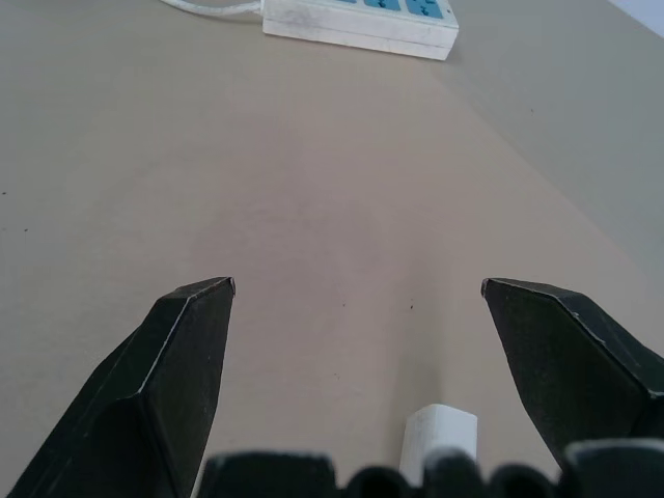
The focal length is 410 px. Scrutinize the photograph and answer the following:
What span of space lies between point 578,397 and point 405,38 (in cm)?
37.3

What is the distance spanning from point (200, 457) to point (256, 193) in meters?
0.20

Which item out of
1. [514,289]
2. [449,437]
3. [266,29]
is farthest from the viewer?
[266,29]

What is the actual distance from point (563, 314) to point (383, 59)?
359 millimetres

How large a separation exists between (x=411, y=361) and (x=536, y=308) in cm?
13.8

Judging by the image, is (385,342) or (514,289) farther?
(385,342)

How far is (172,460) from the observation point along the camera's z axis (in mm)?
64

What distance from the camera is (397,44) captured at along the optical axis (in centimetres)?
37.7

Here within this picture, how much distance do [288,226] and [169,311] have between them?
176mm

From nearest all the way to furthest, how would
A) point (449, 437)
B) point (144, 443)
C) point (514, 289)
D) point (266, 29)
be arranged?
point (144, 443), point (514, 289), point (449, 437), point (266, 29)

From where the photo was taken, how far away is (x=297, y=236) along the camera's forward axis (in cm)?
24.4

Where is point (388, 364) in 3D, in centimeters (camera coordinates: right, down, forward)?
(3.1, 5.9, 20.8)

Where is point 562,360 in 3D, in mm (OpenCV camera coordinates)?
(42, 20, 72)

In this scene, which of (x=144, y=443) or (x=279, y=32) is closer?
(x=144, y=443)

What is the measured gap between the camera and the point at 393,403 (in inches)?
7.74

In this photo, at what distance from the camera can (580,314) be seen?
7.0 centimetres

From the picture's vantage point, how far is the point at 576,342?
0.07 metres

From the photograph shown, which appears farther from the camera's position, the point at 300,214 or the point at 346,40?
the point at 346,40

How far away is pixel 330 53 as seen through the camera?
0.36 metres

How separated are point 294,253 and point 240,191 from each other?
5.4 centimetres

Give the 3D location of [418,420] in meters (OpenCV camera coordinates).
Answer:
(0.040, 0.076, 0.180)

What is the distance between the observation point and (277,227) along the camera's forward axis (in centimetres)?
24.4

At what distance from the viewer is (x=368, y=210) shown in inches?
10.58
